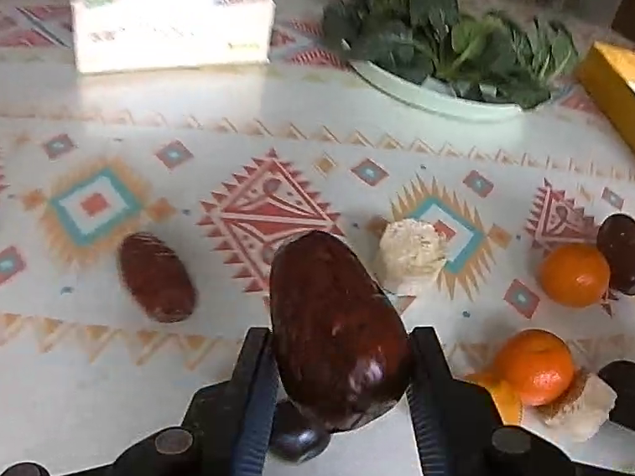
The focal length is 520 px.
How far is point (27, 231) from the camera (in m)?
0.222
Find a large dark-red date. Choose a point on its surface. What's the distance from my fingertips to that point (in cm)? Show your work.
Where the fingertips would meet: at (340, 342), depth: about 13.1 cm
Large dark-red date: at (336, 335), depth: about 10.3 cm
Forward = object depth - fingertip depth = 10.3 - 13.1 = -2.8 cm
Right of the fingertips: about -0.1 cm
Down from the fingertips: about -0.9 cm
Distance = sqrt(forward^2 + right^2 + down^2) = sqrt((-2.8)^2 + (-0.1)^2 + (-0.9)^2) = 2.9 cm
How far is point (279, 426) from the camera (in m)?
0.164
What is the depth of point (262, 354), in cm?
10.8
